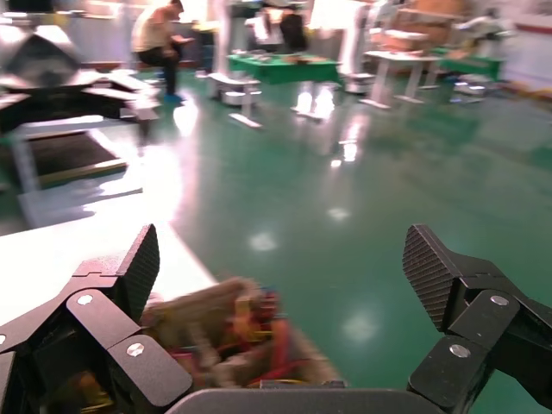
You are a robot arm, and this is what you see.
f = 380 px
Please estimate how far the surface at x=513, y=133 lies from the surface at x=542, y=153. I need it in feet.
2.0
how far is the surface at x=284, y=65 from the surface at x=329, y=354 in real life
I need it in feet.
8.2
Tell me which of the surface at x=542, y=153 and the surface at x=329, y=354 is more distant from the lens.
surface at x=542, y=153
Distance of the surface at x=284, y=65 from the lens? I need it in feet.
10.5
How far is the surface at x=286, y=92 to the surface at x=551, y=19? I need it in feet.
14.4
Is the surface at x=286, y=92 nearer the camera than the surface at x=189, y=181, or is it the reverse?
surface at x=189, y=181
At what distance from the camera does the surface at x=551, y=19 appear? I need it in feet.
19.4
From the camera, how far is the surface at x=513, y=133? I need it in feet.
14.4
